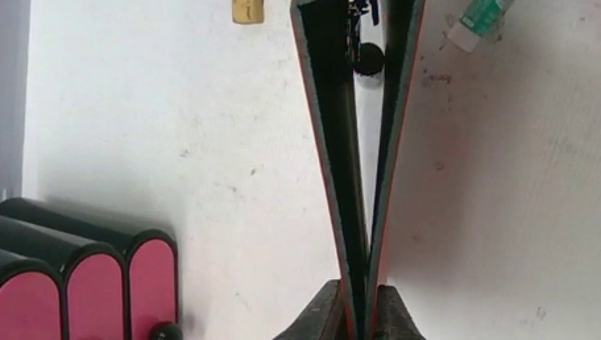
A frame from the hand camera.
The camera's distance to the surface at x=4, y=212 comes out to 59.7 cm.
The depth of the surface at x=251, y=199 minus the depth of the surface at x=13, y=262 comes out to 7.5 cm.
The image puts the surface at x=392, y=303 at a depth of 12.1 cm.
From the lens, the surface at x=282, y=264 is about 49.7 cm away.
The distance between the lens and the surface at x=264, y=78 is 48.7 cm.
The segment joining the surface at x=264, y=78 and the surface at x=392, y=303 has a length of 38.3 cm.
